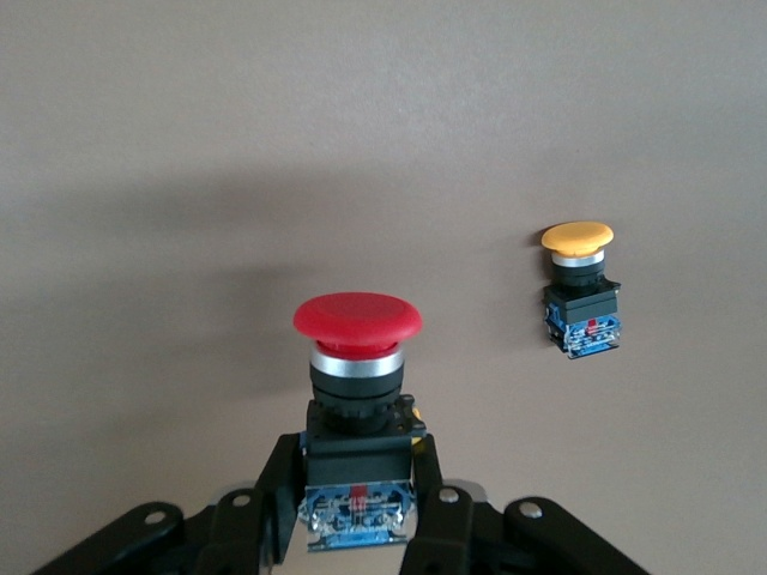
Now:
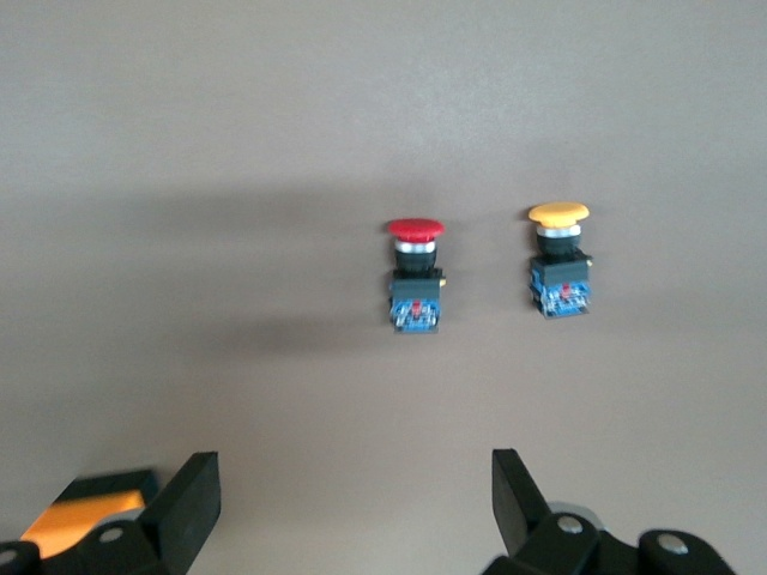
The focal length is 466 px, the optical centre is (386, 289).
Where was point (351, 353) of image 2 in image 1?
hidden
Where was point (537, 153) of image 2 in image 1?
[545, 167]
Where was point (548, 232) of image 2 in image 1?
[567, 262]
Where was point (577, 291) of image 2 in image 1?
[604, 325]
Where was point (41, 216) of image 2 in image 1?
out of view
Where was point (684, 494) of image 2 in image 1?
[730, 524]
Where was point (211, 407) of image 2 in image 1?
[186, 494]
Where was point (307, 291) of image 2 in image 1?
[286, 352]
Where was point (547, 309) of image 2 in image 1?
[571, 348]
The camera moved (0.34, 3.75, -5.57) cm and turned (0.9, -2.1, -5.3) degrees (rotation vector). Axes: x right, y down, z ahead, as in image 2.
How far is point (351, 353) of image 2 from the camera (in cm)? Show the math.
Match in image 1: hidden, so can't triangulate
Depth by eye ≈ 36.6 cm
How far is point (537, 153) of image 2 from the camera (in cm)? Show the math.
Match in image 1: (545, 167)
Lens distortion: small
With the camera's turn undone = (545, 167) rotated by (-0.9, 2.1, 5.3) degrees = (574, 189)
Disparity in x = 574 - 537 = 37 px
Pixels from centre = 574 - 386 = 188 px
Depth = (focal length * move right - pixels from centre * move ahead) / disparity = (466 * 0.34 - 188 * (-5.57)) / 37 = (158.44 - (-1047.16)) / 37 = 1205.6 / 37 = 32.6 cm
